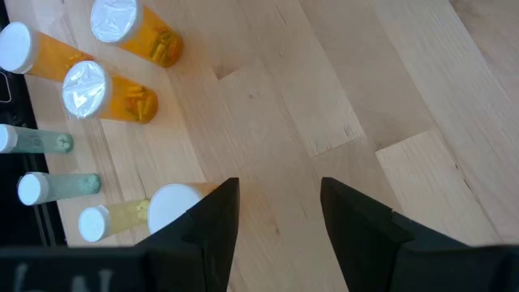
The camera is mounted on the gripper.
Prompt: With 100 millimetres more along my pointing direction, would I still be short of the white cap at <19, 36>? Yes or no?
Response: Yes.

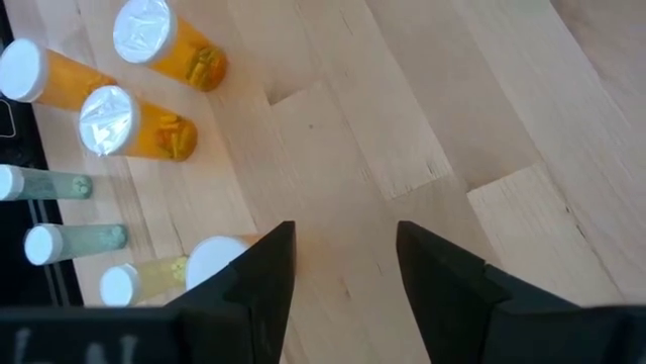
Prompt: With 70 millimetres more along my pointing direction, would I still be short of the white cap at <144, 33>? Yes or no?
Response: Yes.

